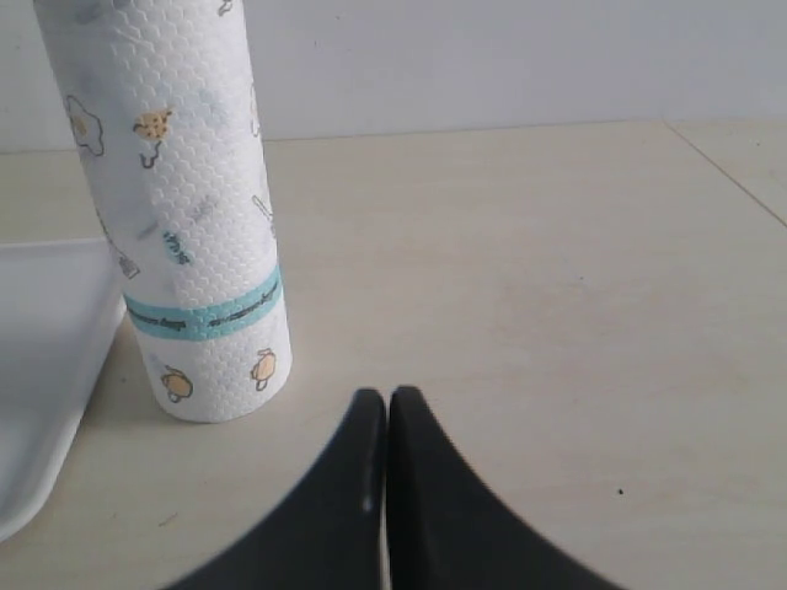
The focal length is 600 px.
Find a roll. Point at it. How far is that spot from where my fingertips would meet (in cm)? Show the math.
Where the fingertips would meet: pixel (389, 430), depth ≈ 12.0 cm
Roll: pixel (185, 221), depth ≈ 27.2 cm
Ahead = object depth − fingertip depth = 27.2 − 12.0 = 15.2 cm
Right of the fingertips ≈ -9.2 cm
Down from the fingertips ≈ -5.3 cm
Total distance = √(ahead² + right² + down²) = √(15.2² + (-9.2)² + (-5.3)²) = 18.5 cm
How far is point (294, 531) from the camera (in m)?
0.069
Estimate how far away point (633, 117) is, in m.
0.685
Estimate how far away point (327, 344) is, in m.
0.395
